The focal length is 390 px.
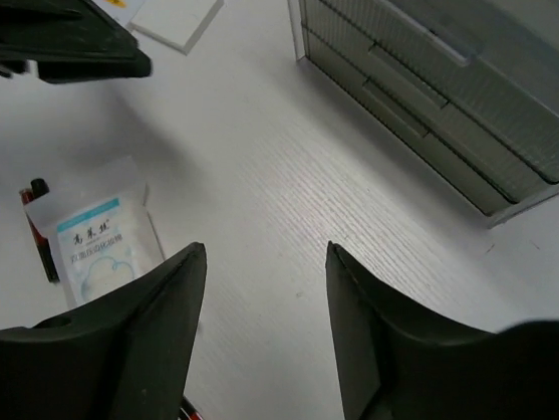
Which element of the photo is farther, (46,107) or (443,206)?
(46,107)

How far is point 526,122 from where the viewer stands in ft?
0.747

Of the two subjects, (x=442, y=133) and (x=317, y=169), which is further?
(x=317, y=169)

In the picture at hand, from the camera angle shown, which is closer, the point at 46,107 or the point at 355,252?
the point at 355,252

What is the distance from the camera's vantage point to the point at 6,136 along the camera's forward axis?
435mm

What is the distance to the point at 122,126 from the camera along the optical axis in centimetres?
41.9

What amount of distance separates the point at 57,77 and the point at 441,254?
1.100ft

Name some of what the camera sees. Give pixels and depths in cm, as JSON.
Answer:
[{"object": "packet", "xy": [101, 248], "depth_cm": 34.5}]

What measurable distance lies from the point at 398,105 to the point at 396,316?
0.285 m

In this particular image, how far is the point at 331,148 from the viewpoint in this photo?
38.4 centimetres

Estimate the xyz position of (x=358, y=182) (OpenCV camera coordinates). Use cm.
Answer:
(7.5, -2.6, 37.2)

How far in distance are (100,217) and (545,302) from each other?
1.292 feet

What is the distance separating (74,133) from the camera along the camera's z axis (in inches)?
16.71

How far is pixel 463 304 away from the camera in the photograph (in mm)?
334

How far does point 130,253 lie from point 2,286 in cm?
16.1

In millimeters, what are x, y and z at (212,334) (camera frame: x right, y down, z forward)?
(-61, 112, 354)

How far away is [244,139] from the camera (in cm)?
39.8

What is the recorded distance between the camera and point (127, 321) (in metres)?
0.077
